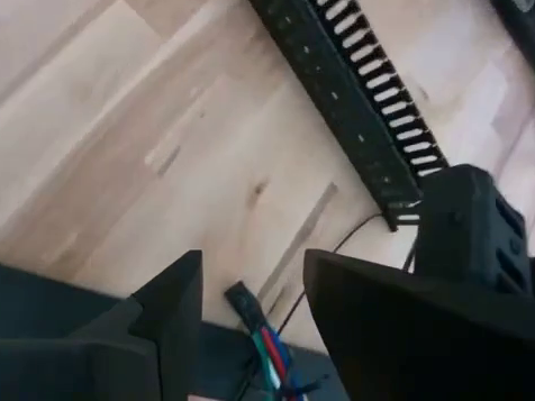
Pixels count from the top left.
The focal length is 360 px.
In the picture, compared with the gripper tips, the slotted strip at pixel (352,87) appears higher.
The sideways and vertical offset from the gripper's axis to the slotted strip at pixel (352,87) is 9.8 cm to the right and 3.9 cm up.
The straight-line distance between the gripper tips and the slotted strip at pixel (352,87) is 23.6 cm.
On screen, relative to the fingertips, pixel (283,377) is lower.
